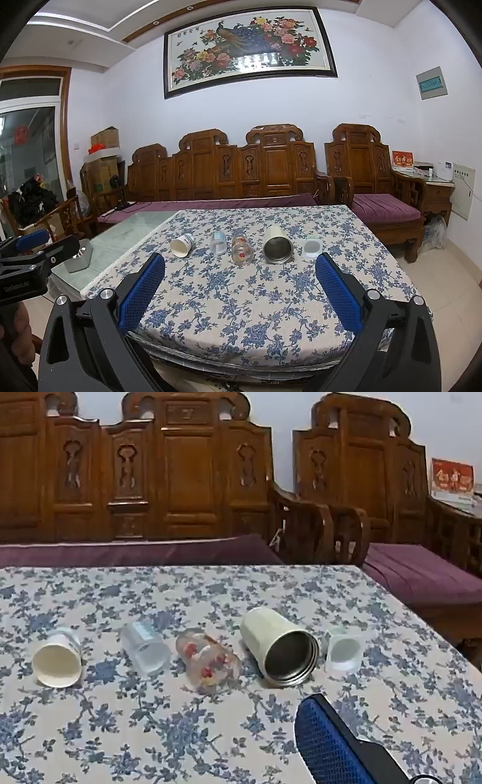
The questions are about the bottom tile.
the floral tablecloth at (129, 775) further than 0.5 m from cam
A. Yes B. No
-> B.
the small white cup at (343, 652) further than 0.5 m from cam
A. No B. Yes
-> B.
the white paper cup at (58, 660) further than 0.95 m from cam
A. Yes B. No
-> B.
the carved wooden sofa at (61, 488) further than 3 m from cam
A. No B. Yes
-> A.
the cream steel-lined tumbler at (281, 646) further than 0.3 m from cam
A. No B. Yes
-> B.
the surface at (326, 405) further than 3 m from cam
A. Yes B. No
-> B.
